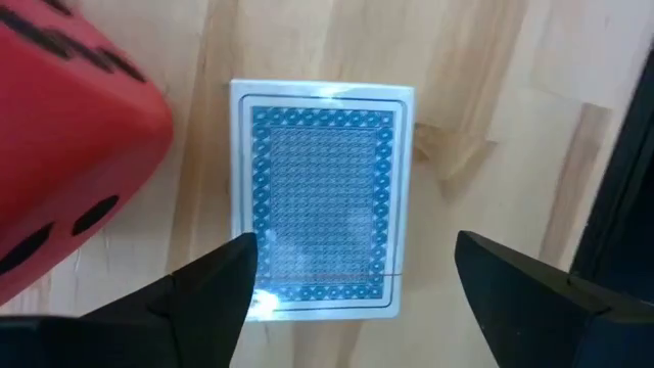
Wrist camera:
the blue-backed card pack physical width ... 7 centimeters
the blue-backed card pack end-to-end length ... 9 centimeters
